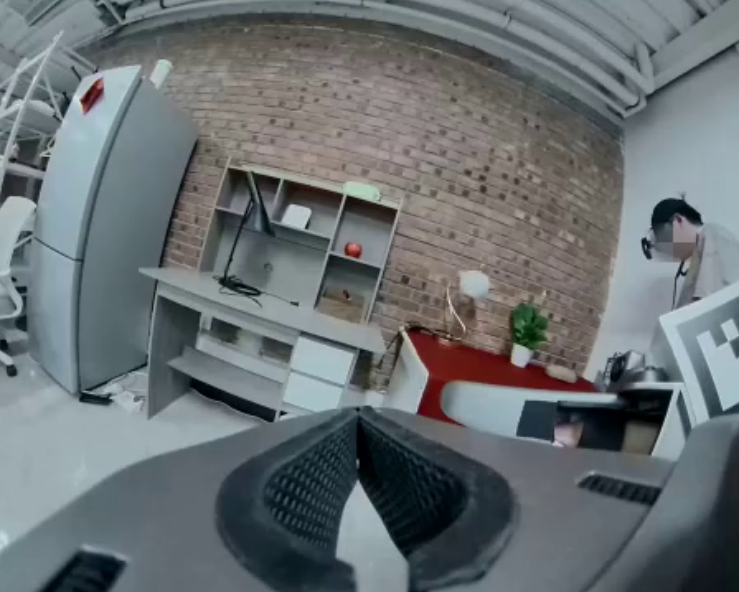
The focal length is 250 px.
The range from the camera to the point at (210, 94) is 43.8 inches.
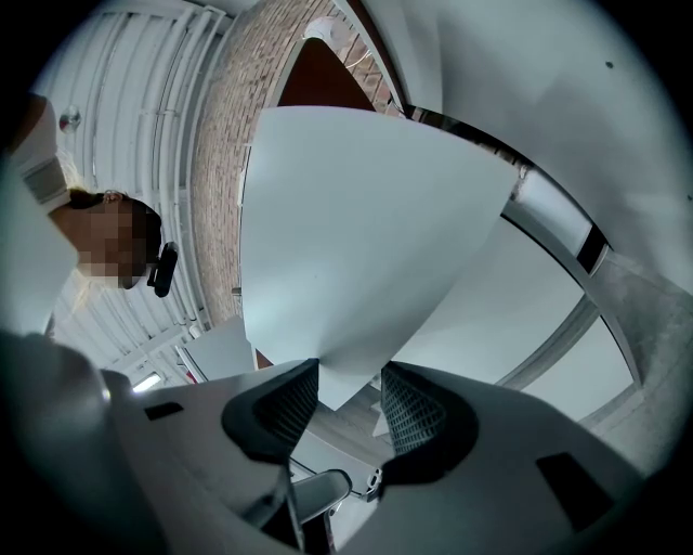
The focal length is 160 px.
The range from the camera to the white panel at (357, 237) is 2.8 inches.
